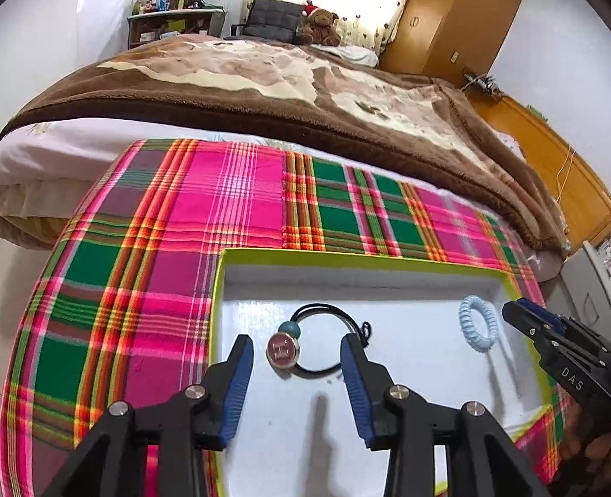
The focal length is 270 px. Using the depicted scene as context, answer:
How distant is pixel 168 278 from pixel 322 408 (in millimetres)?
125

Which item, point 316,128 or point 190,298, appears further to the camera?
point 316,128

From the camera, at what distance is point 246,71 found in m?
0.66

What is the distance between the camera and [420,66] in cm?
141.1

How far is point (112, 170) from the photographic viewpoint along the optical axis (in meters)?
0.20

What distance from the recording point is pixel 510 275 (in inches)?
10.97

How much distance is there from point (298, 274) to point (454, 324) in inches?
5.71

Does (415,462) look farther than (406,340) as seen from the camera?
No

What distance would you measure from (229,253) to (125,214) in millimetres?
109

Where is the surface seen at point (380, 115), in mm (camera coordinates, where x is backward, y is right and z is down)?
(-736, 235, -422)

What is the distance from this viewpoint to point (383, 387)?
7.8 cm

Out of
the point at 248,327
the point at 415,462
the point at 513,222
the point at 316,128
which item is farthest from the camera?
the point at 513,222

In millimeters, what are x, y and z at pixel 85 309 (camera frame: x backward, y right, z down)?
(-121, -139, 34)

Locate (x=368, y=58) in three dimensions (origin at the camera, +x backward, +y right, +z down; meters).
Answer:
(-1.769, 0.535, -1.609)

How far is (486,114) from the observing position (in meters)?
1.30

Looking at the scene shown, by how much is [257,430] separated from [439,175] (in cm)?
49.2

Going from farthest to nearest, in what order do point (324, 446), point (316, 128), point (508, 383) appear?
point (316, 128) → point (508, 383) → point (324, 446)

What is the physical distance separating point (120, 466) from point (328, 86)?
3.316 feet

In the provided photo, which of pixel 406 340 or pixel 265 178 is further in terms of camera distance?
pixel 265 178

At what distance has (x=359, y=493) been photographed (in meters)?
0.10

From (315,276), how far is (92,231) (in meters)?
0.17

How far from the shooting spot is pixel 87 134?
0.28 metres

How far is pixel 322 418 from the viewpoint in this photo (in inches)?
4.93
